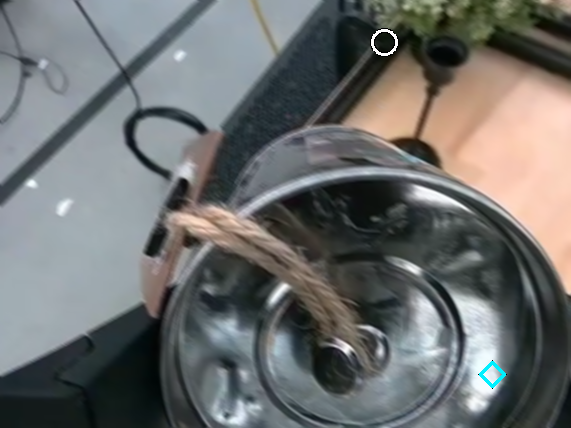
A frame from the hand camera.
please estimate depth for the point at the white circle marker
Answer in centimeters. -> roughly 51.6 centimeters
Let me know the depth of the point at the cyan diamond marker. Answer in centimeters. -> roughly 8.4 centimeters
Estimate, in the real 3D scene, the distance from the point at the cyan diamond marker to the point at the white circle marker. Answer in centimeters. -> roughly 50.0 centimeters
